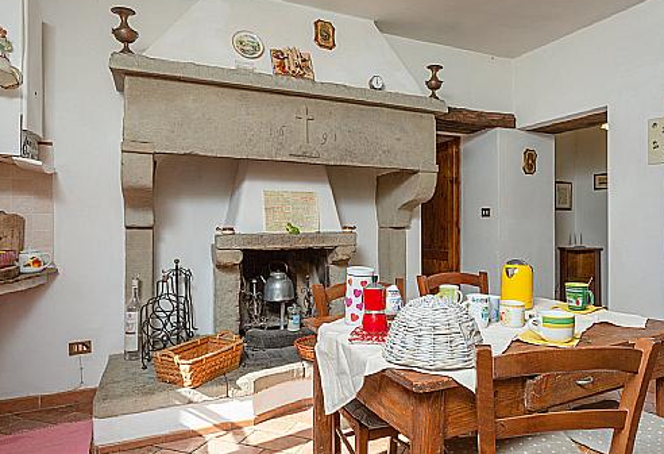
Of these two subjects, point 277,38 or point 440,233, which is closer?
point 277,38

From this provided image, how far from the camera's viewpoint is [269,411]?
3.10m

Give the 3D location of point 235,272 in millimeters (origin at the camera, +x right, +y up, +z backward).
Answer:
(-664, -316, -3668)

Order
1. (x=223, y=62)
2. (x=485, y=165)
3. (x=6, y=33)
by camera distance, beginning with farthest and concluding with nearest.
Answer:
(x=485, y=165), (x=223, y=62), (x=6, y=33)

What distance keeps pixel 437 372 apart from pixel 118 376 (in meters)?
2.44

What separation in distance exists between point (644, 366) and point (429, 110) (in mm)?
3127

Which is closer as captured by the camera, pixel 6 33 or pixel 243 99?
pixel 6 33

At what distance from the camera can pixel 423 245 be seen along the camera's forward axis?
18.8ft

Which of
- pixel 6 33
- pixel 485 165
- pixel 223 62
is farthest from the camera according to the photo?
pixel 485 165

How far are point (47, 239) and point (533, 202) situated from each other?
13.2ft

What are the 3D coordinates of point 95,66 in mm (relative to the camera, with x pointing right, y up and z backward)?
(-1548, 1051, -3556)

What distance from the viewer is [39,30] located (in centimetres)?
328

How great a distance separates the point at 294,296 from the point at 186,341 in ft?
2.84

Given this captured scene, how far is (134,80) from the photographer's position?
318 centimetres

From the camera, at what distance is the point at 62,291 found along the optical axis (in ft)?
11.4

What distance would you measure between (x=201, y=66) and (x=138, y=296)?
1530mm

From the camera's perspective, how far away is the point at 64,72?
3487 mm

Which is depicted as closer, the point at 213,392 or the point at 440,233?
the point at 213,392

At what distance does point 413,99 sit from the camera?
3902 millimetres

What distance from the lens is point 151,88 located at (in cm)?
322

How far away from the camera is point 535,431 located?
108 cm

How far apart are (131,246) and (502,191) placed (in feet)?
10.5

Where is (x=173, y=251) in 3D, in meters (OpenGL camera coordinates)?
(-1.13, -0.18, -3.83)
